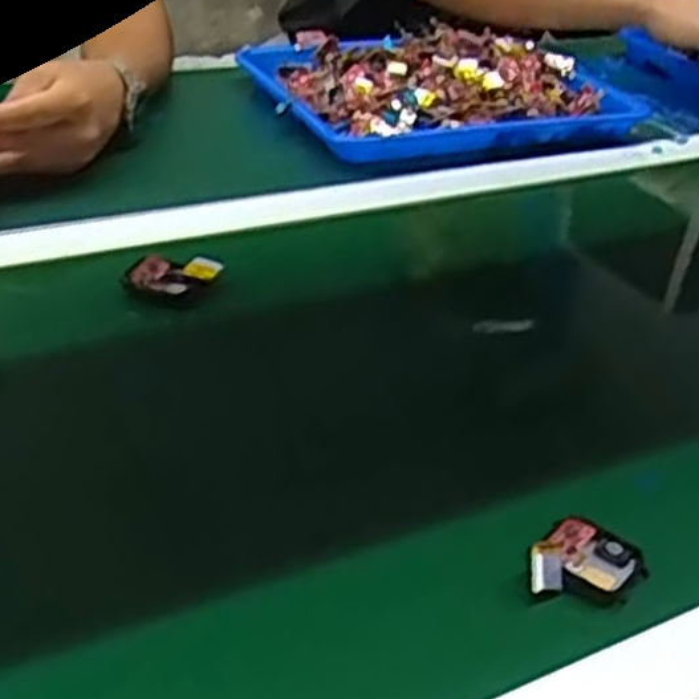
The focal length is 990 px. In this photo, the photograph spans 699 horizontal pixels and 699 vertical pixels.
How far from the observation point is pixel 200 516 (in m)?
1.53

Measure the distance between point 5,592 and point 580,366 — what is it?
51.59 inches

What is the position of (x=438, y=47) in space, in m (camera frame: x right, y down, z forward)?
(0.084, -0.286, 0.953)

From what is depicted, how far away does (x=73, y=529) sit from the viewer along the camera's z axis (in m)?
1.39

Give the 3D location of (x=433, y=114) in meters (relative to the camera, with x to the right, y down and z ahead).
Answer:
(0.074, -0.207, 0.885)

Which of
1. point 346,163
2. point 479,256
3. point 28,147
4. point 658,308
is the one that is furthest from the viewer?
point 658,308

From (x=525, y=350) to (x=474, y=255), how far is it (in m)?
0.65

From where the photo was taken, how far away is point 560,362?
82.95 inches

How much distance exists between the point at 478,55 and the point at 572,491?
57.4 cm

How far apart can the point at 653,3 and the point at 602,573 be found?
0.72 meters

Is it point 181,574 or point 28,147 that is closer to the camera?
point 28,147

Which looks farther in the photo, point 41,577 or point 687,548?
point 41,577

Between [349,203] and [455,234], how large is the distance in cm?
70.6

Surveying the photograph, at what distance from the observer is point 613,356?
2135mm

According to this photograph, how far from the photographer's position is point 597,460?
6.910 ft

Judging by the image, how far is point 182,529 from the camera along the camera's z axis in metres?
1.53

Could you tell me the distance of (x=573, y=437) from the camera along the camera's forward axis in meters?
2.09

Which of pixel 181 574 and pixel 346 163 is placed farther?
pixel 181 574

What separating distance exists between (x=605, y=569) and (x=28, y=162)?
47.3cm

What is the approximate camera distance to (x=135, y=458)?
1490mm

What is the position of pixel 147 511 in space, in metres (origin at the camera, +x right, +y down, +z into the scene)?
(-0.306, 0.245, 1.494)

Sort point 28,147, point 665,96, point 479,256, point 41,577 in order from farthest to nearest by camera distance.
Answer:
1. point 479,256
2. point 41,577
3. point 665,96
4. point 28,147

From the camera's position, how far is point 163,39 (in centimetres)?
89.0
